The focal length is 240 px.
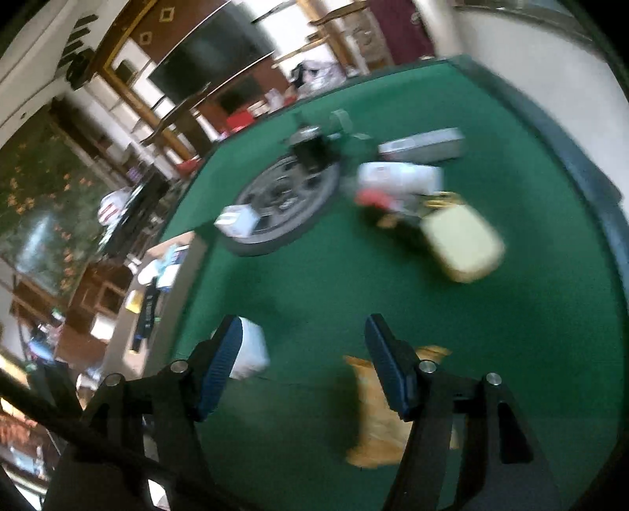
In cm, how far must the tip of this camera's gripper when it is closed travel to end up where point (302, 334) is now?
7.8

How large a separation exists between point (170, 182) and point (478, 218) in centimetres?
218.2

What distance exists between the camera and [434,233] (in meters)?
0.163

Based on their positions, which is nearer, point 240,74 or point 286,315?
point 286,315

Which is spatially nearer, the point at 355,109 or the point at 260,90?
the point at 355,109

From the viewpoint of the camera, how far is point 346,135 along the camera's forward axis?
0.344 meters

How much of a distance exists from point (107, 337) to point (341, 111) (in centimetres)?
272.9

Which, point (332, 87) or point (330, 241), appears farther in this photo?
point (332, 87)

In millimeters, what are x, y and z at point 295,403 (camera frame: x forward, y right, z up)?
(169, -6, -114)

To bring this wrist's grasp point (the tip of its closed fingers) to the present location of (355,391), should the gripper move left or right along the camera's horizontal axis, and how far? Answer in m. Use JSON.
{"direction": "right", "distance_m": 0.037}

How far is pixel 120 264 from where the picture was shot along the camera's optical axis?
52.69 inches

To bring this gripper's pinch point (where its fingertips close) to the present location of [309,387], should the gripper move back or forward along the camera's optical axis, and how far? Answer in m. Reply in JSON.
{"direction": "forward", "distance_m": 0.042}

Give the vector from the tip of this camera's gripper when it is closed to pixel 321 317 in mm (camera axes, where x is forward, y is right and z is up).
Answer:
(72, 15, -13)

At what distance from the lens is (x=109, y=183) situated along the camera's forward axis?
2271 mm

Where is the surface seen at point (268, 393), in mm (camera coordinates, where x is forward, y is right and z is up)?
(184, -29, -115)

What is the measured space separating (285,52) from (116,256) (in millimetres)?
2043

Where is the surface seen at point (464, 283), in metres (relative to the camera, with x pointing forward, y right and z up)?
(0.150, 0.120, -0.018)

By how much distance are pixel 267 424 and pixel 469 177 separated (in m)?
0.295

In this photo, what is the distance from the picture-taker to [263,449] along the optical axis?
15.5 centimetres

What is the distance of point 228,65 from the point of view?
150.7 cm

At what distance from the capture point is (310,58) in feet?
4.895

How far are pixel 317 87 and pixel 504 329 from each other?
1.790 meters

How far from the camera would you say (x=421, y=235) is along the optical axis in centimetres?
17.9

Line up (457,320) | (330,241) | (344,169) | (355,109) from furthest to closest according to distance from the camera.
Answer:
(355,109)
(344,169)
(330,241)
(457,320)

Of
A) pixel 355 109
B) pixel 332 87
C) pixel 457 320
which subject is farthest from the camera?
pixel 332 87

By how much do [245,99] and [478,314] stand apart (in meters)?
2.425

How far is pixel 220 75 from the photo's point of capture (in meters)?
1.597
